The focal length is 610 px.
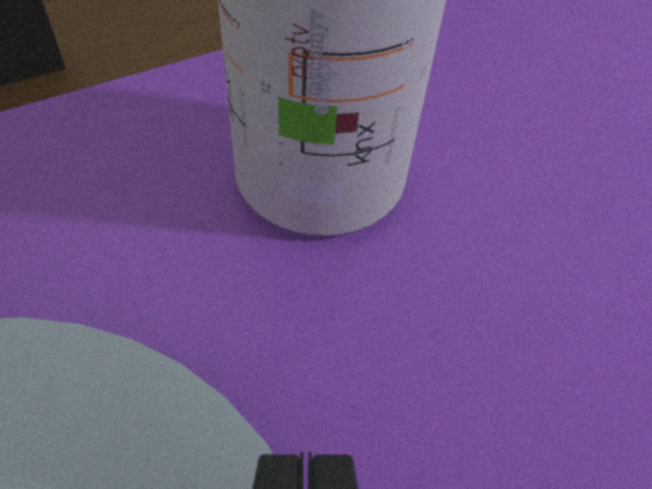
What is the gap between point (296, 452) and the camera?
0.579ft

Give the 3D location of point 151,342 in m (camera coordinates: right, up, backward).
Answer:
(-0.056, -0.031, -0.195)

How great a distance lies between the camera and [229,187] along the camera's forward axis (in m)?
0.236

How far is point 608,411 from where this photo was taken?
0.189 m

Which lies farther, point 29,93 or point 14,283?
point 29,93

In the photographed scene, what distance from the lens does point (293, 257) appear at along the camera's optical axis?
0.218 meters

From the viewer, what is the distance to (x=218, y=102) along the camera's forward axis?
0.266m

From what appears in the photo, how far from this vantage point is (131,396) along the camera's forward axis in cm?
17.0

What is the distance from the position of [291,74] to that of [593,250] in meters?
0.133

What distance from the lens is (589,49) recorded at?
303 millimetres

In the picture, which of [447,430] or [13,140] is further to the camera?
[13,140]

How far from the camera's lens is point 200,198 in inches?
9.16

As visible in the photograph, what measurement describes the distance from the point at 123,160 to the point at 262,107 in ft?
0.288

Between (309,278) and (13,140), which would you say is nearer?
(309,278)

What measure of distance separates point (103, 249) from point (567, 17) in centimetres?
25.8

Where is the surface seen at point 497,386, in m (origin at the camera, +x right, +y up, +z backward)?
(0.054, -0.044, -0.192)

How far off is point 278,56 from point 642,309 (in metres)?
0.150
